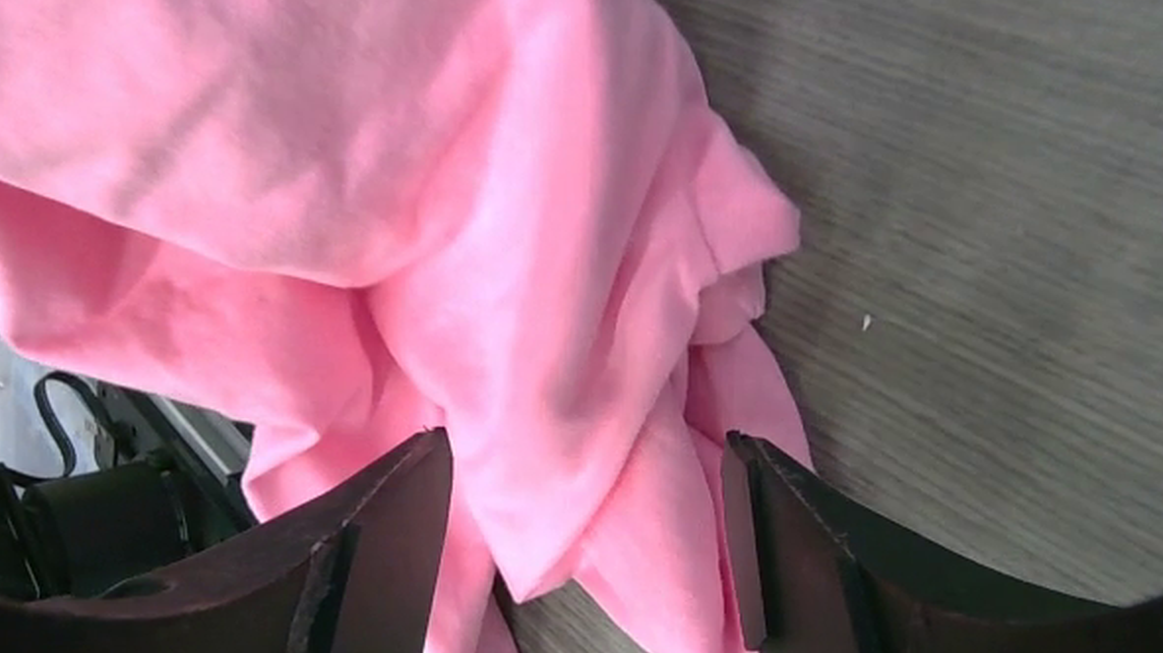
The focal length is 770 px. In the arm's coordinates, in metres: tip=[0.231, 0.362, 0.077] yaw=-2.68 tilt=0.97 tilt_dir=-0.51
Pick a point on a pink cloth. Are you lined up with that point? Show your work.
Pink cloth: pixel (351, 170)
Going straight down, the gripper lands at: (666, 431)
Gap right in the picture ~ -0.040 m
Gap up in the picture ~ 0.054 m
Picture right, in the arm's axes = (cos(yaw), sin(yaw)) = (cos(-2.68), sin(-2.68)) = (-0.895, -0.445)
Picture up, in the arm's axes = (-sin(yaw), cos(yaw)) = (0.445, -0.895)
Move = gap right * picture right + gap up * picture up = -0.040 * (-0.895, -0.445) + 0.054 * (0.445, -0.895) = (0.060, -0.031) m
New position = tip + move = (0.231, 0.362) + (0.060, -0.031) = (0.291, 0.331) m
Distance to move = sqrt(0.060**2 + (-0.031)**2) = 0.068 m
Lined up (within 0.02 m)? 0.068 >= 0.02, so no
